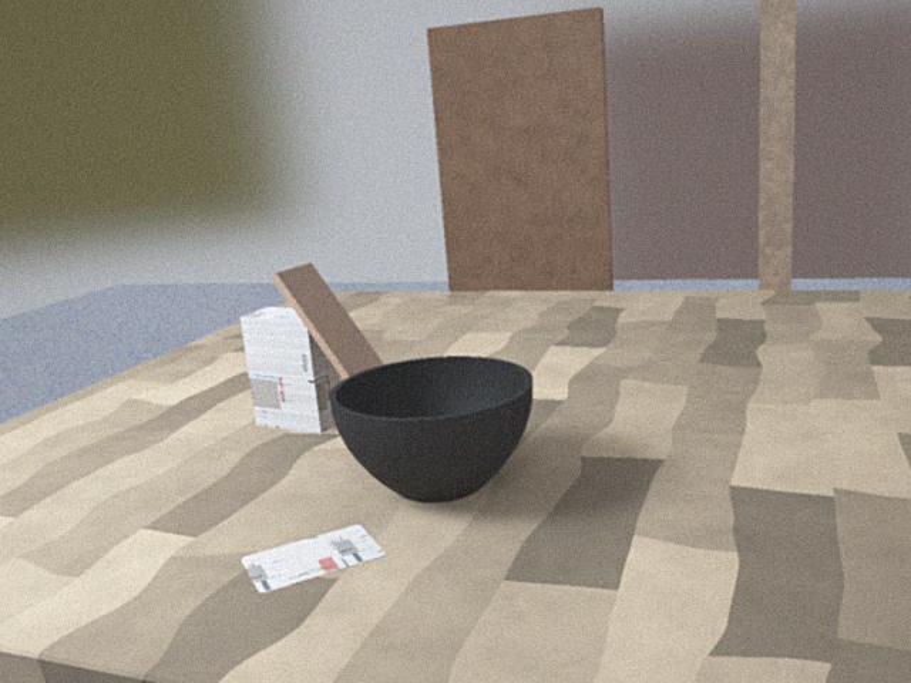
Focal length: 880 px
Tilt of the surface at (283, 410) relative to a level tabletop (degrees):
90
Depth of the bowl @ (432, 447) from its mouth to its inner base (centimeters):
8.0
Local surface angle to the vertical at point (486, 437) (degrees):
14
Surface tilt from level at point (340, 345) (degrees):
53
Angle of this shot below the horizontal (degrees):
15
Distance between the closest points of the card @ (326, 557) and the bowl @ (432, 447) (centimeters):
3.6
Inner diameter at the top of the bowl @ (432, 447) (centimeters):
14.6
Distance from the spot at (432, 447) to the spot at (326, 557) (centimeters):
10.2
